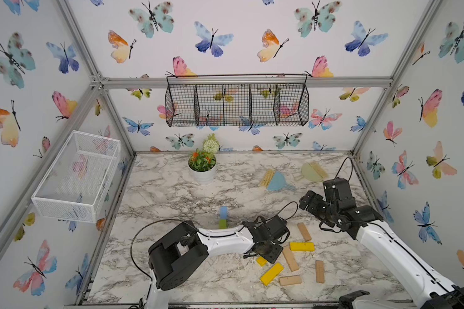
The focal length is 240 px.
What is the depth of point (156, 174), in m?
1.15
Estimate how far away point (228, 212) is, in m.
1.01
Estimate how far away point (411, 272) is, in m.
0.45
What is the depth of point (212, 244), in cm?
51.7
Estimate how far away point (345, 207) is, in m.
0.62
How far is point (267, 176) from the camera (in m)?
1.13
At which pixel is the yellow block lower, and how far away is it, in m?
(271, 273), 0.844 m
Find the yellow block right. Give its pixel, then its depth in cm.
(294, 245), 90.8 cm
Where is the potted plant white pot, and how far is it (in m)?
(202, 163), 0.976 m
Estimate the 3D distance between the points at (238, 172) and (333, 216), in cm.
60.2
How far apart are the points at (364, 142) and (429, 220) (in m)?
0.50
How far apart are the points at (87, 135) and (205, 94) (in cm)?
46.4
